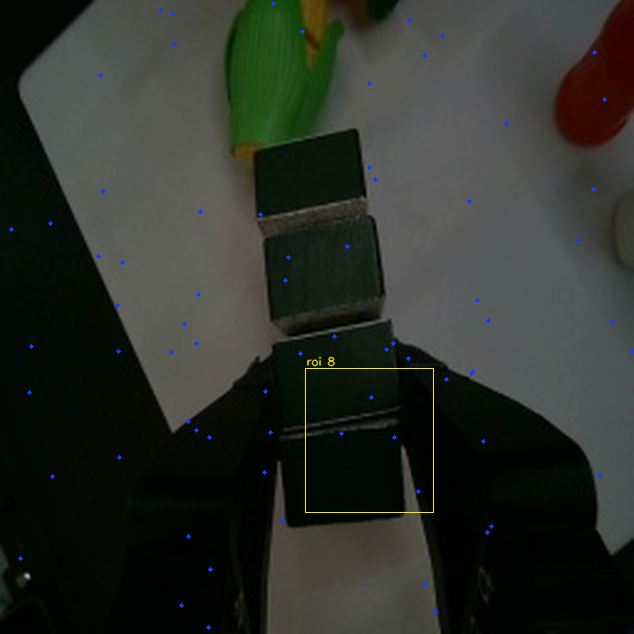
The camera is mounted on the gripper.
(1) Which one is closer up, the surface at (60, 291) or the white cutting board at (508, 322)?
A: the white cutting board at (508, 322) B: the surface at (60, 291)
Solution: A
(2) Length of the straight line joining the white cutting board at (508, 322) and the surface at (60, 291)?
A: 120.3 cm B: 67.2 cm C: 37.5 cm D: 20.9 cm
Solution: D
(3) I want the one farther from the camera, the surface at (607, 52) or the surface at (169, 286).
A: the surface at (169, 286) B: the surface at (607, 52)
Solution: A
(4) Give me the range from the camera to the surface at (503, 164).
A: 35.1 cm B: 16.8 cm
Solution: B
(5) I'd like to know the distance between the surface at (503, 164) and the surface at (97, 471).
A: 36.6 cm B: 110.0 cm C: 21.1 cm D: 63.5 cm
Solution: C
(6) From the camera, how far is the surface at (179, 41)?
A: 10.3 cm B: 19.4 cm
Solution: B
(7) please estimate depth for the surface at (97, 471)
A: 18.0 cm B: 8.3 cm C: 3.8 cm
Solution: A
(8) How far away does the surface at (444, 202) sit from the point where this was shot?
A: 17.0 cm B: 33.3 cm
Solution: A
